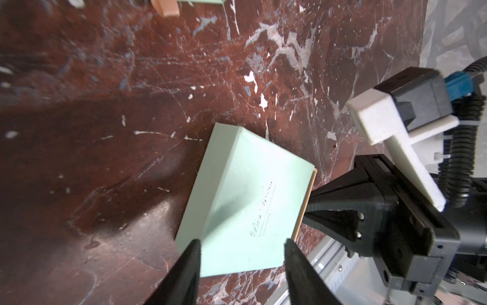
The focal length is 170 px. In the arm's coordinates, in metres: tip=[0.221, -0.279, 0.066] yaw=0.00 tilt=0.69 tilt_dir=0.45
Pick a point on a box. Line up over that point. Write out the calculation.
Box: pixel (249, 196)
Going straight down, the gripper lands at: (226, 232)
Gap right in the picture ≈ 0.018 m
Gap up in the picture ≈ 0.018 m
Picture right, in the arm's axes = (cos(yaw), sin(yaw)) = (cos(0.00), sin(0.00)) = (1.000, 0.000)
Picture up, in the arm's axes = (-sin(yaw), cos(yaw)) = (0.000, 1.000)
Move = gap right × picture right + gap up × picture up = 0.018 × (1.000, 0.000) + 0.018 × (0.000, 1.000) = (0.018, 0.018) m
New position = tip + move = (0.221, -0.279) + (0.018, 0.018) = (0.239, -0.261) m
Length of the move = √(0.018² + 0.018²) = 0.025 m
Lined up before moving (within 0.02 m)? 0.025 ≥ 0.02, so no
